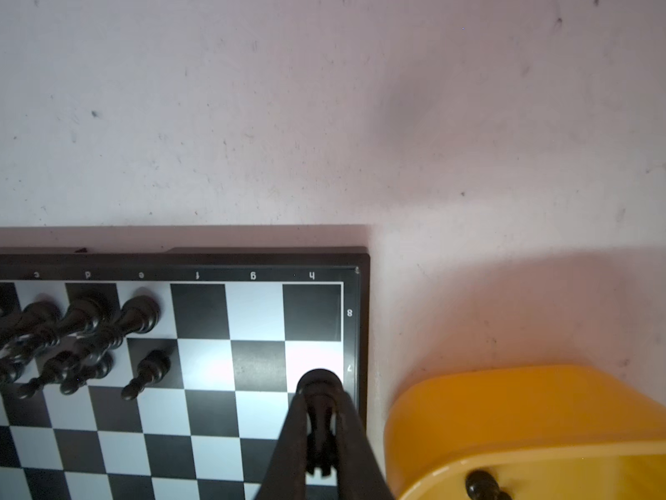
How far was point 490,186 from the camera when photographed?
0.15 metres

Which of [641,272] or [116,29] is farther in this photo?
[641,272]

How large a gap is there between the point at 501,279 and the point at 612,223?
0.198ft

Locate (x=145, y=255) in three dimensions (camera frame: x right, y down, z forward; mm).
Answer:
(-104, 3, 149)

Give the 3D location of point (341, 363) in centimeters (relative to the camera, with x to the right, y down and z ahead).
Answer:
(0.4, 6.0, 15.9)

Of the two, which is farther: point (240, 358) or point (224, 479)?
point (224, 479)

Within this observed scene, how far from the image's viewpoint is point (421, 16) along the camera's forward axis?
0.14 metres

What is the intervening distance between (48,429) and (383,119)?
279 mm

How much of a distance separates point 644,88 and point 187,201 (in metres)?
0.24

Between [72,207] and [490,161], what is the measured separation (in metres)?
0.24

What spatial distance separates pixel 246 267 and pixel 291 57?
104mm

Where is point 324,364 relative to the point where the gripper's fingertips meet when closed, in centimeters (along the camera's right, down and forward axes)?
(0.1, 1.1, 6.5)

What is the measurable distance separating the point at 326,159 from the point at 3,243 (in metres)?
0.21

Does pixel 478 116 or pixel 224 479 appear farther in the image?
pixel 224 479

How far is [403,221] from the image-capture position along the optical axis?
15.7 cm

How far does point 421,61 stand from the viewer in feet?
0.46

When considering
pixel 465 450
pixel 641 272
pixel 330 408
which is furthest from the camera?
pixel 641 272

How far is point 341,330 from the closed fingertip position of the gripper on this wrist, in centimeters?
6.2

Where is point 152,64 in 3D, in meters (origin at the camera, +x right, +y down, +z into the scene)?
(-0.095, -0.091, 0.142)

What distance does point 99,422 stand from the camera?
0.17 m

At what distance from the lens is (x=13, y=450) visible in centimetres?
18.1

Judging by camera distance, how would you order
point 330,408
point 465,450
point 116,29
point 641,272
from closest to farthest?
point 330,408 < point 465,450 < point 116,29 < point 641,272

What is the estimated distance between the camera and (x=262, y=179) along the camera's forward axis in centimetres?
15.4

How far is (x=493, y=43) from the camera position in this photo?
0.454 ft

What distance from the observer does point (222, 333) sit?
156 millimetres

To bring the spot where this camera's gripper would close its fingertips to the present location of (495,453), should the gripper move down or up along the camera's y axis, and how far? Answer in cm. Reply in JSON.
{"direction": "down", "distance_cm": 2.3}

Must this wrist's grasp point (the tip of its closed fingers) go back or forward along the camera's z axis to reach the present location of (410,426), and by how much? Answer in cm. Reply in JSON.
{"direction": "forward", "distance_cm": 5.1}
